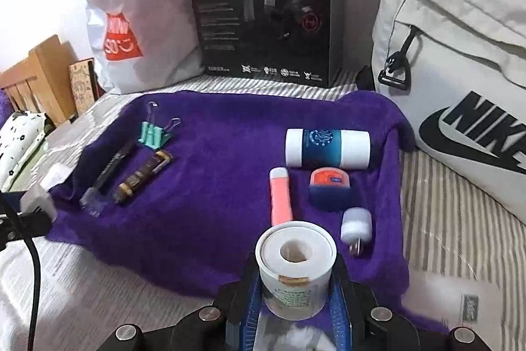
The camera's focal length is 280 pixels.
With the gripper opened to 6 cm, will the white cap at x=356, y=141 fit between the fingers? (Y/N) Y
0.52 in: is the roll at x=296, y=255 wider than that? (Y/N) Y
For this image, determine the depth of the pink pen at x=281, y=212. 21.7 cm
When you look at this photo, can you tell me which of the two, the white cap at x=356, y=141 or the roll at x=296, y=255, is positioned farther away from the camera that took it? The white cap
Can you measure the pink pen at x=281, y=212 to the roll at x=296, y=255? 11.2 cm
